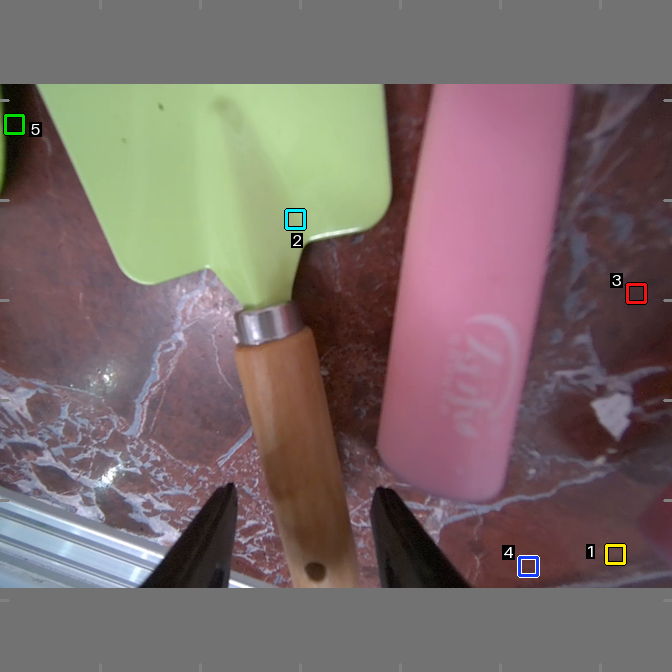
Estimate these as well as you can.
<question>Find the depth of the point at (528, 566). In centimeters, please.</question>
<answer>12.8</answer>
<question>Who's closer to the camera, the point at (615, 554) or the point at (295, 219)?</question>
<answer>point at (295, 219)</answer>
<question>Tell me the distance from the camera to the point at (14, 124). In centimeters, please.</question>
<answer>6.8</answer>
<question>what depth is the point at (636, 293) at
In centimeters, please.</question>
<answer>8.2</answer>
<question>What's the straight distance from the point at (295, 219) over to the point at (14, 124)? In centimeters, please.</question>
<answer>8.3</answer>
